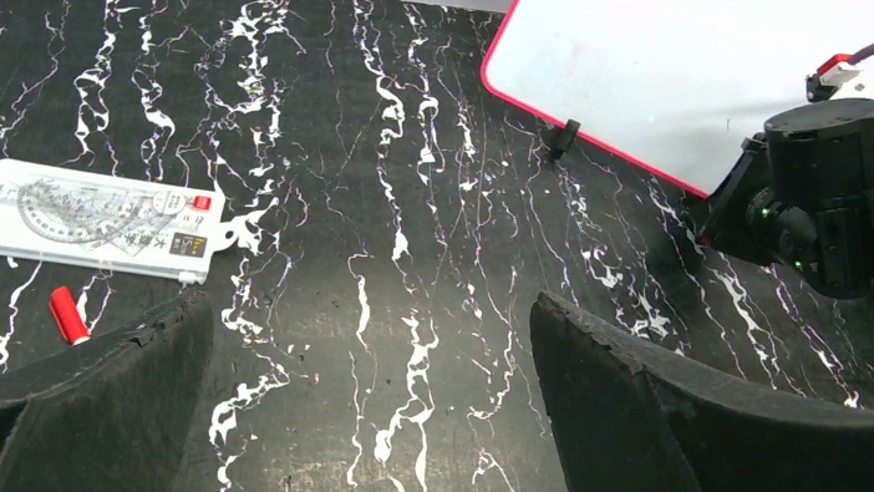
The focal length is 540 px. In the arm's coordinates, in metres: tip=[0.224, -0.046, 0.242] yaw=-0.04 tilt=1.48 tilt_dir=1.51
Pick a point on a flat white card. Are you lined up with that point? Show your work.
Flat white card: pixel (91, 219)
Spot straight below the gripper: (297, 470)
Offset right in the image ≈ -0.171 m
Offset up in the image ≈ 0.168 m
Image right, in the arm's axes = (cos(yaw), sin(yaw)) = (cos(-0.04), sin(-0.04)) = (0.999, -0.040)
Image up, in the arm's axes = (-sin(yaw), cos(yaw)) = (0.040, 0.999)
Move = offset right * image right + offset up * image up = -0.171 * (0.999, -0.040) + 0.168 * (0.040, 0.999) = (-0.164, 0.175) m
New position = tip + move = (0.224, -0.046) + (-0.164, 0.175) = (0.060, 0.129) m
Distance to move = sqrt((-0.164)^2 + 0.175^2) = 0.240 m
Lined up (within 0.02 m)? 0.240 >= 0.02, so no
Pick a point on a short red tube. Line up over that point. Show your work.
Short red tube: pixel (69, 315)
Spot straight below the gripper: (297, 470)
Offset right in the image ≈ -0.161 m
Offset up in the image ≈ 0.088 m
Image right, in the arm's axes = (cos(yaw), sin(yaw)) = (cos(-0.04), sin(-0.04)) = (0.999, -0.040)
Image up, in the arm's axes = (-sin(yaw), cos(yaw)) = (0.040, 0.999)
Move = offset right * image right + offset up * image up = -0.161 * (0.999, -0.040) + 0.088 * (0.040, 0.999) = (-0.157, 0.094) m
New position = tip + move = (0.224, -0.046) + (-0.157, 0.094) = (0.067, 0.048) m
Distance to move = sqrt((-0.157)^2 + 0.094^2) = 0.183 m
Lined up to begin with (within 0.02 m)? 0.183 >= 0.02, so no
